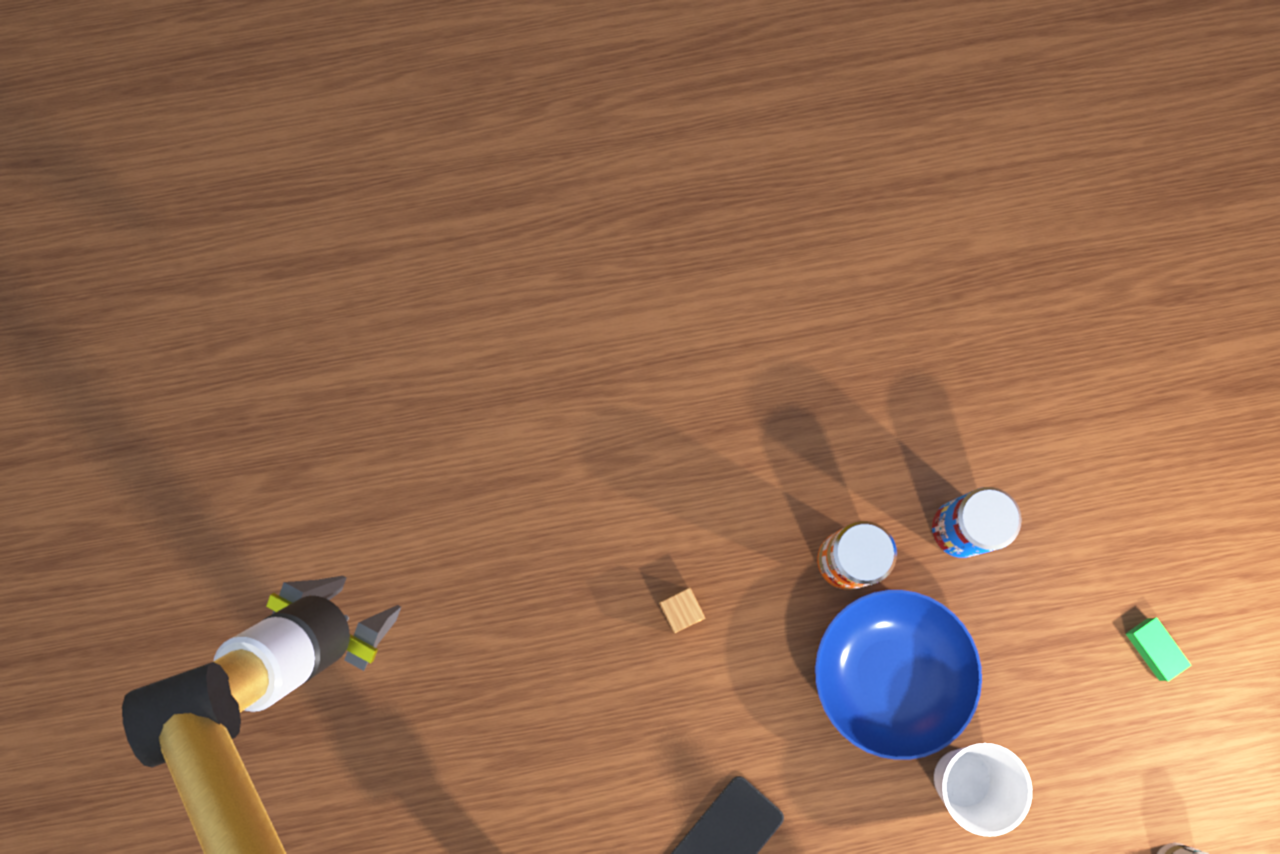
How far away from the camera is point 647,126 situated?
1.45 m

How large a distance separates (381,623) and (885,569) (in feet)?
1.75

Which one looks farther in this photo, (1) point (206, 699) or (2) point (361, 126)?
(2) point (361, 126)

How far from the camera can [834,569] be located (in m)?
1.25

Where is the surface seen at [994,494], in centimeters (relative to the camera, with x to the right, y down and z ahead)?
(37.0, 7.1, 124.0)

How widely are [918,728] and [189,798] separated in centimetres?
82.9

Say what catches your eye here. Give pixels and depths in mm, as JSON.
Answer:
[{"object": "cup", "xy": [984, 788], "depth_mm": 1300}]

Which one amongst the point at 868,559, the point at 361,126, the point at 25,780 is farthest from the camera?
the point at 361,126

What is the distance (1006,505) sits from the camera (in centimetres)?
123.8

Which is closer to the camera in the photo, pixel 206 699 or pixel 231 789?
pixel 231 789

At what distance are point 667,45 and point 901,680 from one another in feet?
2.65

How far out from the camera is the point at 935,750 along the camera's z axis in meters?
1.26

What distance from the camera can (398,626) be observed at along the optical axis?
133.7 cm

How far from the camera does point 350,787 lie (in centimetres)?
130.5

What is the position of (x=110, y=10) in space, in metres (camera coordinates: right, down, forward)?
(-0.657, -0.517, 1.473)

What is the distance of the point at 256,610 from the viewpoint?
4.397 ft

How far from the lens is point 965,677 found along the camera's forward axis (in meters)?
1.30

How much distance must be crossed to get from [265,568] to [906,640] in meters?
0.73
